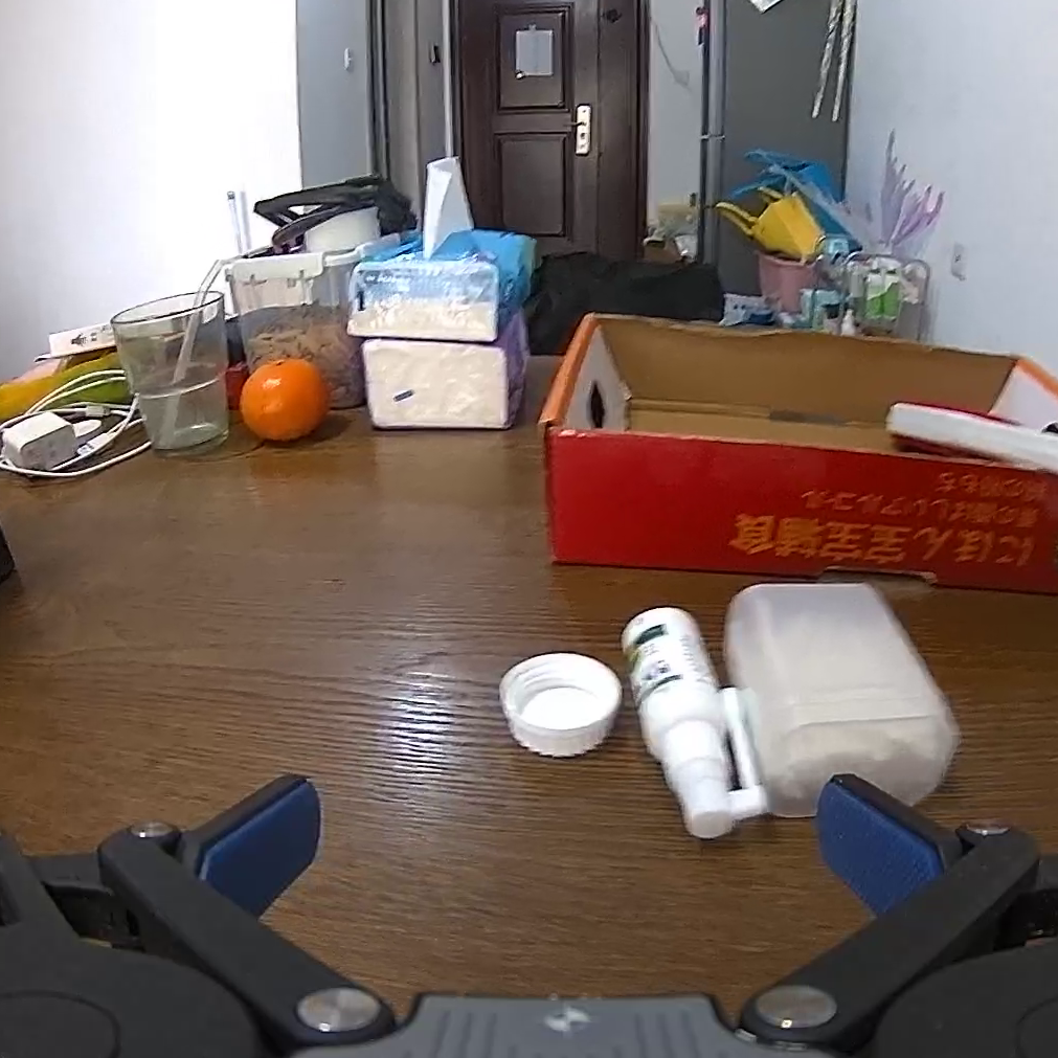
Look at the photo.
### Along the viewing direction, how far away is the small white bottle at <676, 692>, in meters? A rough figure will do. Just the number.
0.26

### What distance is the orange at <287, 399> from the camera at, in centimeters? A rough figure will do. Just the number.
50

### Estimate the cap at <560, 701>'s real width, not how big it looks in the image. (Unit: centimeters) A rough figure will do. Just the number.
4

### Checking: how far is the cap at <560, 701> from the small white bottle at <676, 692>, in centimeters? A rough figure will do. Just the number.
4

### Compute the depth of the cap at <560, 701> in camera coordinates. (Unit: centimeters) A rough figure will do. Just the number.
28

